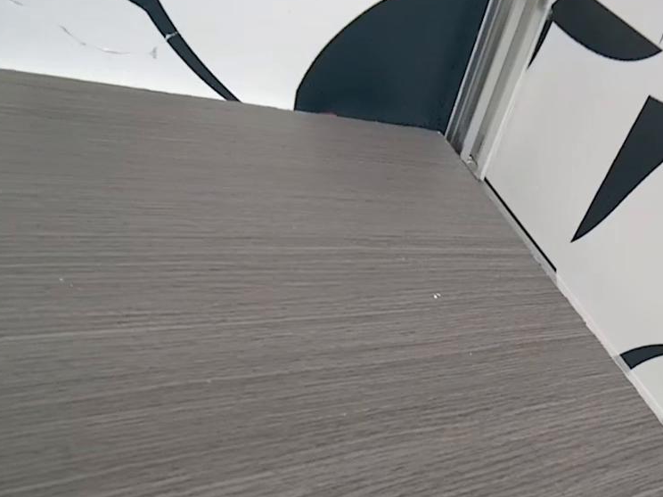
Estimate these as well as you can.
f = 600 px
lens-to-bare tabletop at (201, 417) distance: 236 millimetres
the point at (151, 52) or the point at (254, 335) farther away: The point at (151, 52)
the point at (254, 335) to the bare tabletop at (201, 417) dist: 50 millimetres
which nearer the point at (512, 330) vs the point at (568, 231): The point at (512, 330)
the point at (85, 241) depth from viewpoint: 305 millimetres
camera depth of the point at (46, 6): 415 millimetres
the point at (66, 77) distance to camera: 434 millimetres
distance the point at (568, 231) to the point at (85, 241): 311 millimetres
